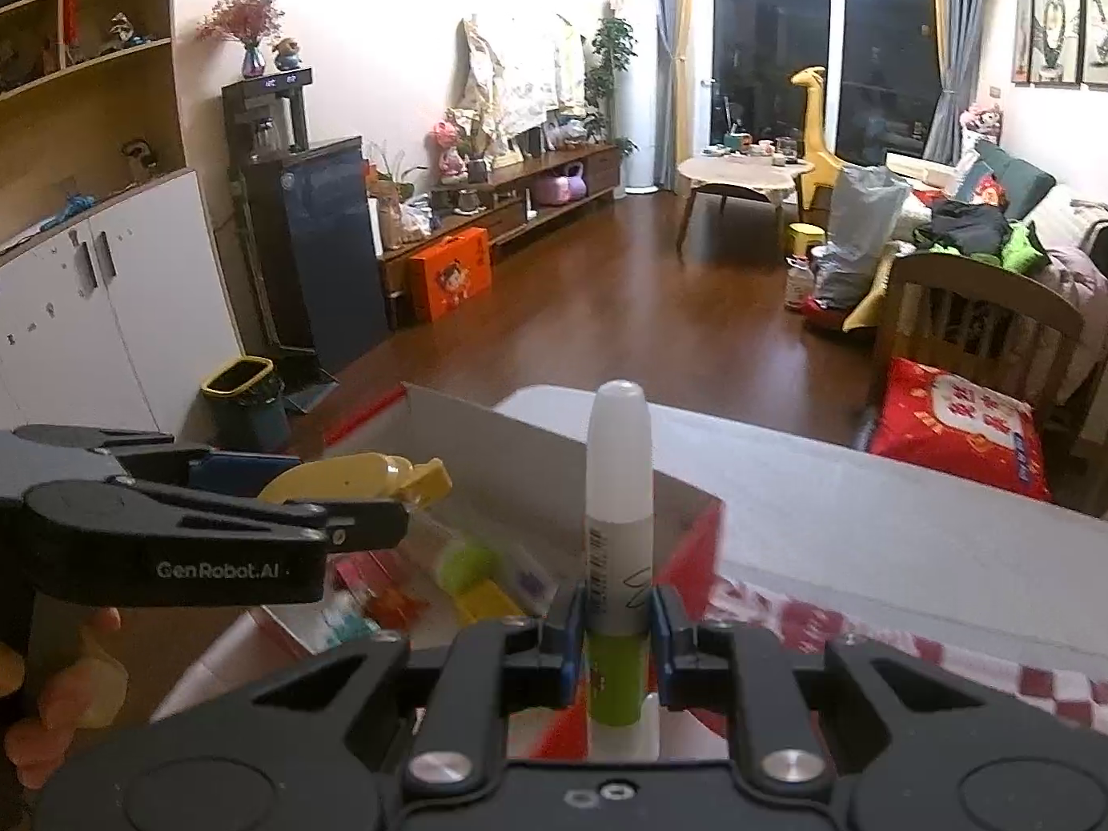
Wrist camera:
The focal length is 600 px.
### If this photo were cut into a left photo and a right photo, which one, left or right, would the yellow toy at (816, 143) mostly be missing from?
left

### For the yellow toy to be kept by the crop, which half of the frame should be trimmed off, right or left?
left

